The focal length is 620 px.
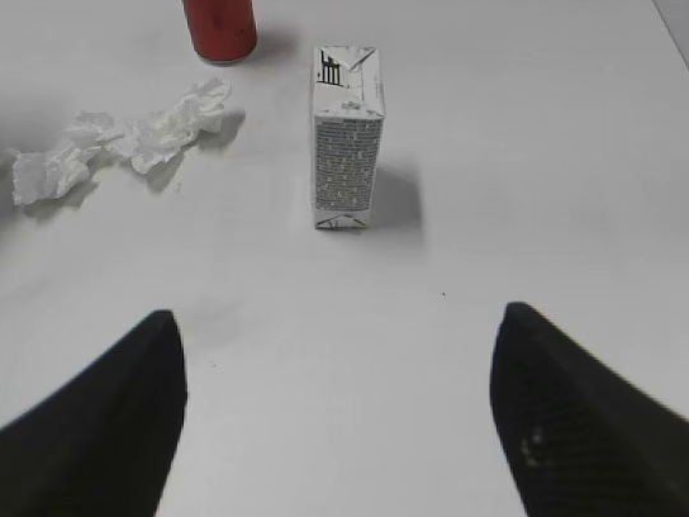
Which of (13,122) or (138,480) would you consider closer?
(138,480)

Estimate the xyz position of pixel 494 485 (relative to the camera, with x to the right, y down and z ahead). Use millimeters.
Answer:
(78, 117, 329)

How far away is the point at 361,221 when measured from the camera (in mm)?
414

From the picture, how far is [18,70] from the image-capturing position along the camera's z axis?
523 millimetres

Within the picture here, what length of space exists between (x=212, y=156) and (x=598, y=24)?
1.190 ft

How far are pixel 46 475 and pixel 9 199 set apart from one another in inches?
16.88

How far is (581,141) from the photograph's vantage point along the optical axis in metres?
0.47

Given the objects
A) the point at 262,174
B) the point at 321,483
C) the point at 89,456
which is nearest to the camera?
the point at 89,456

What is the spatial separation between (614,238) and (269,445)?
0.857 ft

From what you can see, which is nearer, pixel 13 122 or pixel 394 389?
pixel 394 389

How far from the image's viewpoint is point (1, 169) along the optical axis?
0.46m

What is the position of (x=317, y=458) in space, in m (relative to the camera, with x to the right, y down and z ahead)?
(-0.014, 0.106, 0.338)

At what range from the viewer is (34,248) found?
1.372 feet

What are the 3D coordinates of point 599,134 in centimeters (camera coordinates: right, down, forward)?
(19.5, -9.5, 47.3)

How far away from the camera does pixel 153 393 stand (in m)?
0.10

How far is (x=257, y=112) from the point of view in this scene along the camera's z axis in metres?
0.49

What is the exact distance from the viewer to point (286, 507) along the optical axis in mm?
324

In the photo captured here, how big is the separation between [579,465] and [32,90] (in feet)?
1.76

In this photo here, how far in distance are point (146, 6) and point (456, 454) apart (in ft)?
1.56

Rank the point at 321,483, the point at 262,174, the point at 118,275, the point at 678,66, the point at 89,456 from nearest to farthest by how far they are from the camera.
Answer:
the point at 89,456, the point at 321,483, the point at 118,275, the point at 262,174, the point at 678,66

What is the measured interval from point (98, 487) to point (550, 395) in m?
0.06

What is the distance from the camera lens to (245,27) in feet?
1.66

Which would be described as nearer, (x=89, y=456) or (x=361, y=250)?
(x=89, y=456)
